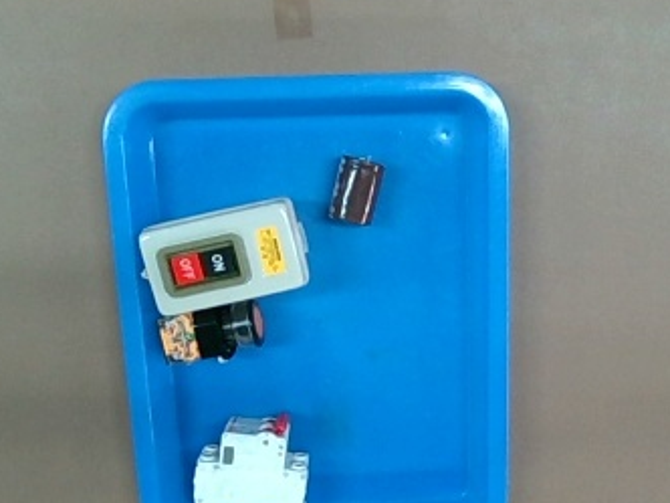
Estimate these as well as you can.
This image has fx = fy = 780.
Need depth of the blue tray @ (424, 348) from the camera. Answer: 56.3 centimetres
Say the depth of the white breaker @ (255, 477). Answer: 53.8 centimetres
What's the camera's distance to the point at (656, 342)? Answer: 55.8 centimetres
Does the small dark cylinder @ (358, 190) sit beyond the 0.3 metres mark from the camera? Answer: yes
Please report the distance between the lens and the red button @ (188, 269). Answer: 50.3 centimetres
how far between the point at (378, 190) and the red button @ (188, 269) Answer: 13.6 centimetres
